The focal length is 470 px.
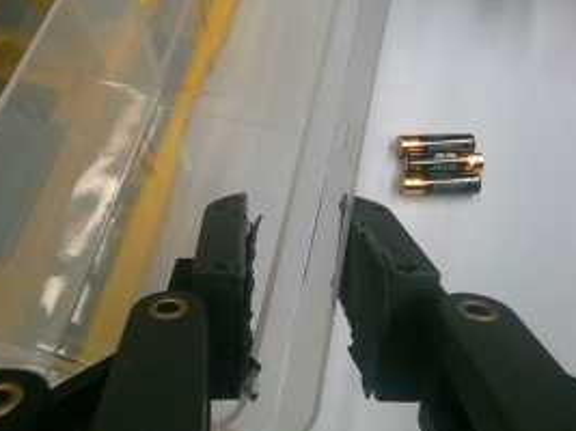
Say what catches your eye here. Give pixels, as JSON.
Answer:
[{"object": "clear drawer", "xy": [121, 162]}]

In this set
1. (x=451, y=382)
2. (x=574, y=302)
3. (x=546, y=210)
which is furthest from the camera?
(x=546, y=210)

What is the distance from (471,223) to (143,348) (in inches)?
11.17

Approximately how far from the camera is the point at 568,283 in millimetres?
298

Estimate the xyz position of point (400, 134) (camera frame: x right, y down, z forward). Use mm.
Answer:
(77, -56, 331)

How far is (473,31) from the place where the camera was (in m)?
0.373

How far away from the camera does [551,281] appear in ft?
0.979

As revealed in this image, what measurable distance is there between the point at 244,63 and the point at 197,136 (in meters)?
0.073

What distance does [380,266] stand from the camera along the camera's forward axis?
8.1cm

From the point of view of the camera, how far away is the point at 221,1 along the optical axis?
34.8cm

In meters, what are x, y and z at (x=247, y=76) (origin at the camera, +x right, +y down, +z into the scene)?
(-0.031, -0.105, 0.348)

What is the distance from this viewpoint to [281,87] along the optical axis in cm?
34.5

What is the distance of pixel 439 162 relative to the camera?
31.1 centimetres

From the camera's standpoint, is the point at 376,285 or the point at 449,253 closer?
the point at 376,285

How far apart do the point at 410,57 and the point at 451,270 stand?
0.549 feet

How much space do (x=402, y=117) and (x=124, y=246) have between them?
21.1 cm

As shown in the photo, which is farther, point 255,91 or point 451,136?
point 255,91

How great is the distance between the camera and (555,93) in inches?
13.92
